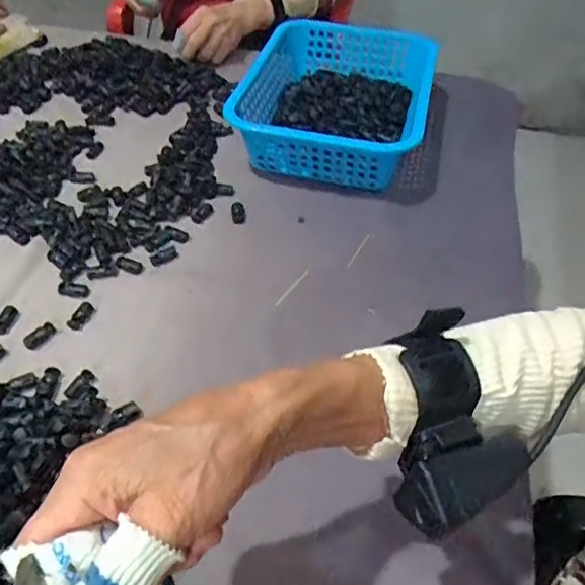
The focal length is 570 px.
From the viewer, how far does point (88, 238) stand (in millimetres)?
591

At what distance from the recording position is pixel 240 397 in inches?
9.52

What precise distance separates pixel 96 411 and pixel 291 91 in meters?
0.502

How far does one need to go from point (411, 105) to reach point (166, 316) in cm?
41.0

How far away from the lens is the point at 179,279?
0.567 metres

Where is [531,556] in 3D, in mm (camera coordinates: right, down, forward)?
(162, 179, 388)

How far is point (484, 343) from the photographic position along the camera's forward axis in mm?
303

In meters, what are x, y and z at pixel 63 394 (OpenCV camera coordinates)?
(-0.186, 0.083, 0.462)

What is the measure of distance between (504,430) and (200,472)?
0.592ft

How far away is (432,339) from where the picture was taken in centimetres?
28.8

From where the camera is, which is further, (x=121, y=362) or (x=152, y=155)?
(x=152, y=155)

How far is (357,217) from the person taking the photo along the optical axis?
2.261 ft

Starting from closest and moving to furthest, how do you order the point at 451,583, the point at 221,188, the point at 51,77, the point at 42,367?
the point at 451,583, the point at 42,367, the point at 221,188, the point at 51,77

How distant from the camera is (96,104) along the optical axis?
2.569ft

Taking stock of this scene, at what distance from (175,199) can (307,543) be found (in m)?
0.390

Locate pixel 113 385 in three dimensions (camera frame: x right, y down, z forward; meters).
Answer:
(-0.150, 0.078, 0.478)

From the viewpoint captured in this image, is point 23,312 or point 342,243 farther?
point 342,243

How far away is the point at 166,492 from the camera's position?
0.703 ft

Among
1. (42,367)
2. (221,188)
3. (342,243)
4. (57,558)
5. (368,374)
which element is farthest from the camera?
(342,243)

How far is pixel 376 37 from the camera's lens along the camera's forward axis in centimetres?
77.3

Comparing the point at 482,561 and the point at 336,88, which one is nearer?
the point at 482,561

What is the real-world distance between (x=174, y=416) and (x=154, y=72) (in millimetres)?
703

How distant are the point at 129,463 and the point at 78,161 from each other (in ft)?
1.851
